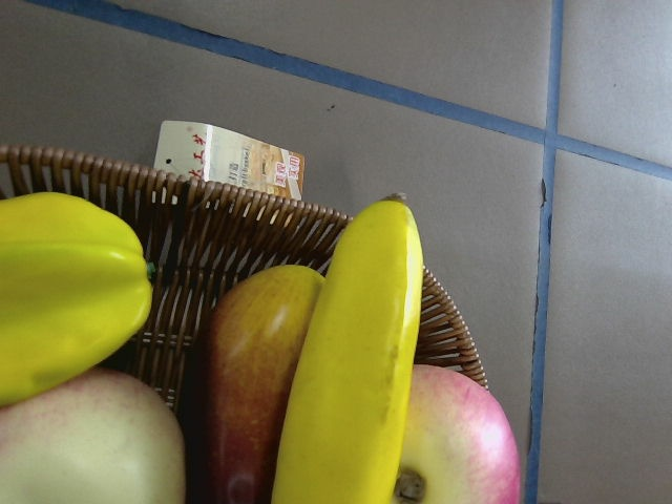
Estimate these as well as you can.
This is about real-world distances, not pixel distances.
Let me check the distance from the spot at (278, 237) to the spot at (87, 146).
95mm
Any banana in view? Yes or no?
yes
which of the spot at (322, 431) and the spot at (548, 184) does the camera see from farther away
the spot at (548, 184)
